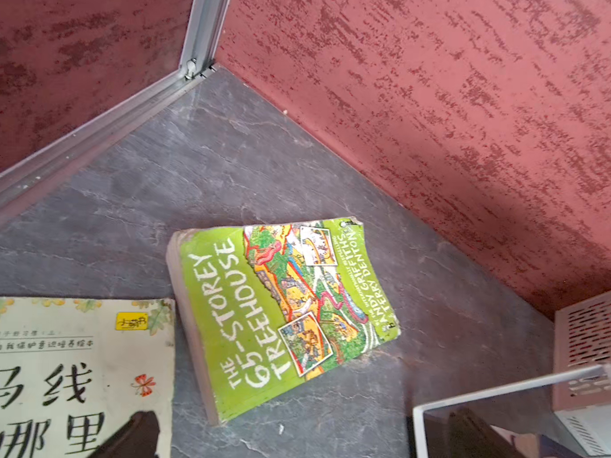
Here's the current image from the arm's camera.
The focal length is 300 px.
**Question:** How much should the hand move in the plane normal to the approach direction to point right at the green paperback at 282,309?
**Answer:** 18 mm left, 61 mm down

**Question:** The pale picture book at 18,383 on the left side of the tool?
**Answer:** yep

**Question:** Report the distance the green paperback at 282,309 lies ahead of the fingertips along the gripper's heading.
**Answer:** 139 mm

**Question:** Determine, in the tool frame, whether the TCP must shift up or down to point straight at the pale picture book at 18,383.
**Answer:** down

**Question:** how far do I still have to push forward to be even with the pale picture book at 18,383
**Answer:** 54 mm

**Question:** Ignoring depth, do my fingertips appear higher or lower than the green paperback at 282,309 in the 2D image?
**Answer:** lower

